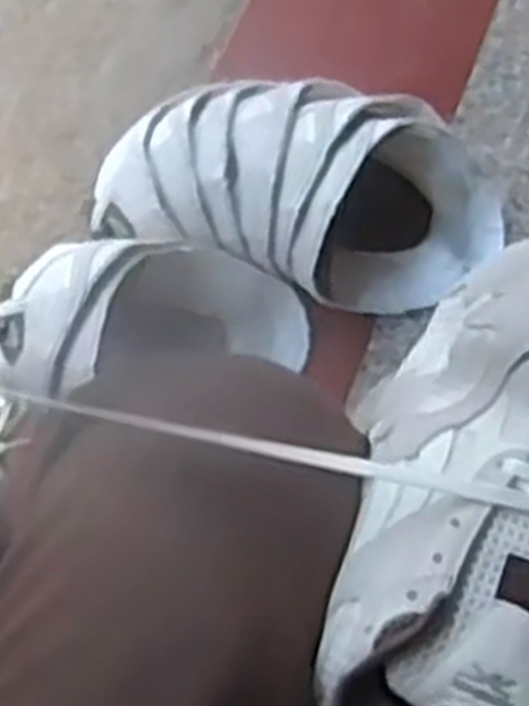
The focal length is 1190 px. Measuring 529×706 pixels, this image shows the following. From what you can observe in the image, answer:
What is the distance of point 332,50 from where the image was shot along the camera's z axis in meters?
1.07

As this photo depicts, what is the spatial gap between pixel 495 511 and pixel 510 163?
639mm

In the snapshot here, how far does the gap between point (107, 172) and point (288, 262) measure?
15.8cm

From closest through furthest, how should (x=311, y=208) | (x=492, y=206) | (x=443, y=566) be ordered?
1. (x=443, y=566)
2. (x=311, y=208)
3. (x=492, y=206)

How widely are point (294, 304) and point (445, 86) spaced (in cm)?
26.9

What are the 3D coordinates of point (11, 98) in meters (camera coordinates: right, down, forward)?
(-0.235, -0.236, 1.085)

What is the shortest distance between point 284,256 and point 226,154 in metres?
0.09

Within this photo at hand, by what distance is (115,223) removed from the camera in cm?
91.8

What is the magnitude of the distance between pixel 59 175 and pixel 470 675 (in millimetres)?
715

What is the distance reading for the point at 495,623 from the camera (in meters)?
0.45

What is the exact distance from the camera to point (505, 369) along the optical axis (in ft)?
1.60

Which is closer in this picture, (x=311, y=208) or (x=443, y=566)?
(x=443, y=566)

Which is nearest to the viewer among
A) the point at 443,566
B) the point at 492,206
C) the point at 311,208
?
the point at 443,566

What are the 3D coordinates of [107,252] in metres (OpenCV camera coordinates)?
(-0.113, -0.073, 0.858)

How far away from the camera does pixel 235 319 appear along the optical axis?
0.96 meters

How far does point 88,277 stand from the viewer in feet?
2.80

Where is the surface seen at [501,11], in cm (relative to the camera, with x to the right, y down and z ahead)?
(22.2, -32.0, 110.5)

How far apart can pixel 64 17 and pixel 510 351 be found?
0.76 m

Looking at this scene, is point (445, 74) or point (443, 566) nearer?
point (443, 566)

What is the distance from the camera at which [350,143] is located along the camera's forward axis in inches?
35.50

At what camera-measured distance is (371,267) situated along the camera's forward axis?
97.1 cm

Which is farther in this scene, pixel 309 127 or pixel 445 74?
pixel 445 74

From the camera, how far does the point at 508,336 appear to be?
488mm
